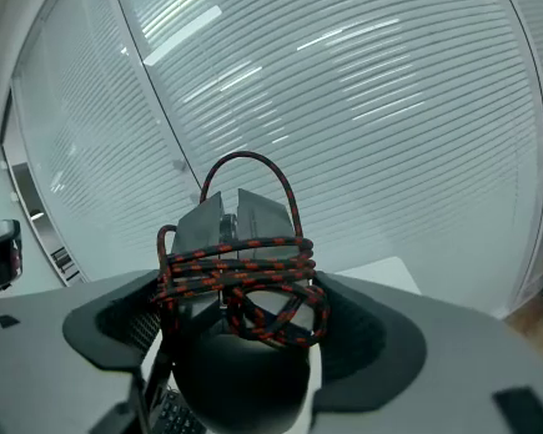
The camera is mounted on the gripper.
Question: Can you measure the surface at column 94, row 176 to the surface at column 406, row 134? Use a full sentence.
Answer: The direct distance between the surface at column 94, row 176 and the surface at column 406, row 134 works out to 103.0cm.

Question: Estimate depth: the surface at column 371, row 91. Use a full sentence.
Answer: The distance from the camera to the surface at column 371, row 91 is 35.0cm.

Question: Looking at this photo, what's the depth of the surface at column 283, row 286? Use a full sentence.
Answer: The surface at column 283, row 286 has a depth from the camera of 9.8cm.

Question: Which is nearest the camera out of the surface at column 401, row 256 and the surface at column 406, row 134? Use a full sentence.
Answer: Of the surface at column 406, row 134 and the surface at column 401, row 256, the one nearer the lens is the surface at column 406, row 134.

Question: Which has more distance from the camera: the surface at column 94, row 176 or the surface at column 70, row 227? Use a full sentence.
Answer: Out of the surface at column 70, row 227 and the surface at column 94, row 176, the one further from the camera is the surface at column 70, row 227.

